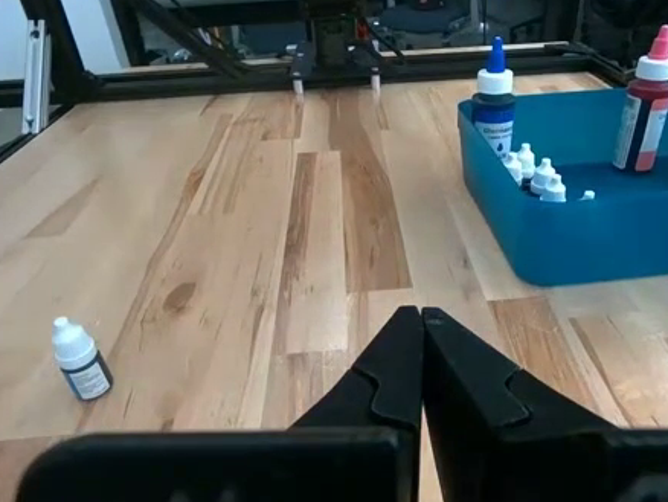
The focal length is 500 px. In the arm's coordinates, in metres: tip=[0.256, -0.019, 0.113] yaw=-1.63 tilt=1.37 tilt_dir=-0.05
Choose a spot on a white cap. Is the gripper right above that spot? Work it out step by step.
White cap: pixel (75, 348)
Spot straight below the gripper: below the picture
Error right in the picture ~ -0.165 m
Error up in the picture ~ 0.096 m
Picture right, in the arm's axes = (cos(yaw), sin(yaw)) = (cos(-1.63), sin(-1.63)) = (-0.059, -0.998)
Picture up, in the arm's axes = (-sin(yaw), cos(yaw)) = (0.998, -0.059)
Move = error right * picture right + error up * picture up = -0.165 * (-0.059, -0.998) + 0.096 * (0.998, -0.059) = (0.106, 0.159) m
New position = tip + move = (0.256, -0.019) + (0.106, 0.159) = (0.362, 0.140) m
Distance to move = sqrt(0.106**2 + 0.159**2) = 0.191 m
Lined up (within 0.02 m)? 0.191 >= 0.02, so no
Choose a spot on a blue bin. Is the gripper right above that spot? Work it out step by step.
Blue bin: pixel (662, 225)
Spot straight below the gripper: below the picture
Error right in the picture ~ 0.157 m
Error up in the picture ~ 0.173 m
Picture right, in the arm's axes = (cos(yaw), sin(yaw)) = (cos(-1.63), sin(-1.63)) = (-0.059, -0.998)
Picture up, in the arm's axes = (-sin(yaw), cos(yaw)) = (0.998, -0.059)
Move = error right * picture right + error up * picture up = 0.157 * (-0.059, -0.998) + 0.173 * (0.998, -0.059) = (0.163, -0.167) m
New position = tip + move = (0.256, -0.019) + (0.163, -0.167) = (0.419, -0.186) m
Distance to move = sqrt(0.163**2 + (-0.167)**2) = 0.233 m
Lined up (within 0.02 m)? 0.233 >= 0.02, so no
